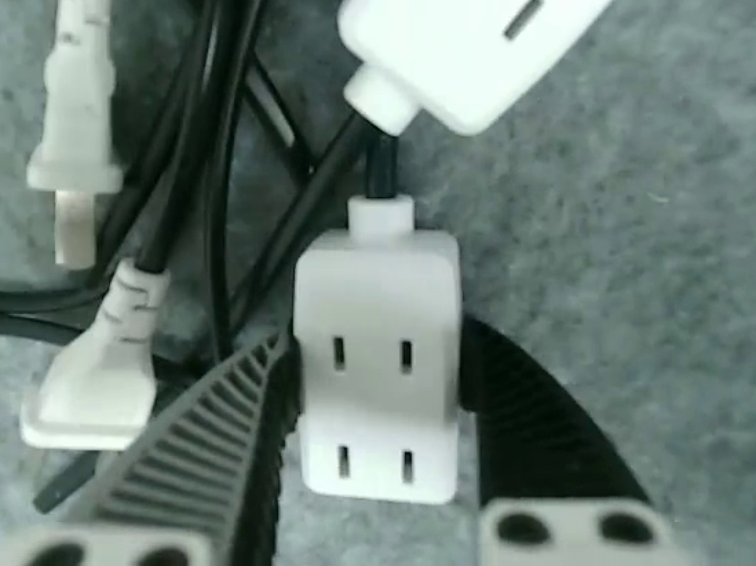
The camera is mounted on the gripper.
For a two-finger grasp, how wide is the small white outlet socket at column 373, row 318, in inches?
Approx. 1.0 in.

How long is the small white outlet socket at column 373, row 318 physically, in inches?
Approx. 1.9 in.

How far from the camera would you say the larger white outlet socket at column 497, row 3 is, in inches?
Approx. 3.3 in.

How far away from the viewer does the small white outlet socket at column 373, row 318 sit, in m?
Approx. 0.103 m.

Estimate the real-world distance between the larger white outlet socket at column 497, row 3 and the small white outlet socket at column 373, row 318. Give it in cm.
Approx. 5.2 cm.

